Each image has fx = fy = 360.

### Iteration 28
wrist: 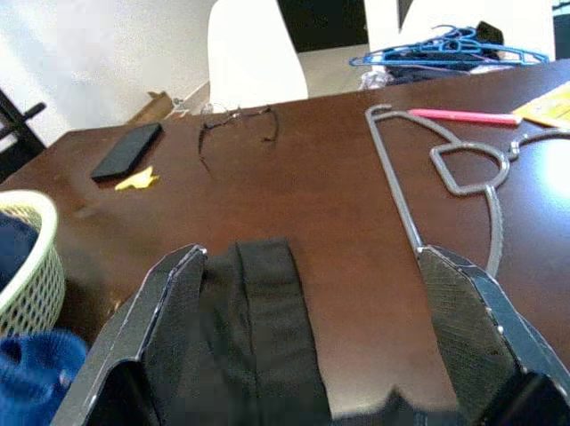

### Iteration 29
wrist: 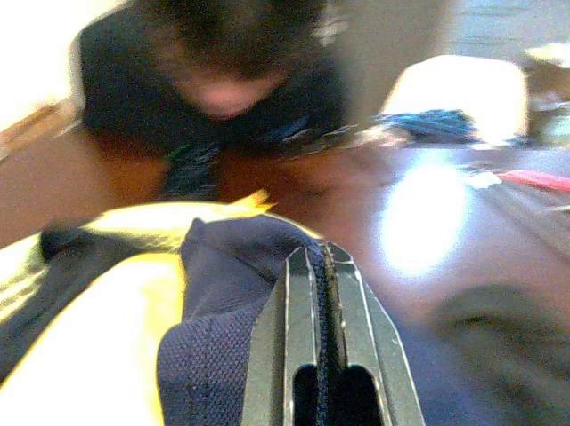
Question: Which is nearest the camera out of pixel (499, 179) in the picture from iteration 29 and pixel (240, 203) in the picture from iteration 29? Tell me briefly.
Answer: Looks like pixel (240, 203) in the picture from iteration 29.

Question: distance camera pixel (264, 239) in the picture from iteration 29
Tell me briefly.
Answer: 0.140 metres, roughly.

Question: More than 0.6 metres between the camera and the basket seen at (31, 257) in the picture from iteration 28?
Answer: No.

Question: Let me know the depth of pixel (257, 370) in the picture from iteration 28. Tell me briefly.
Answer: 0.250 metres.

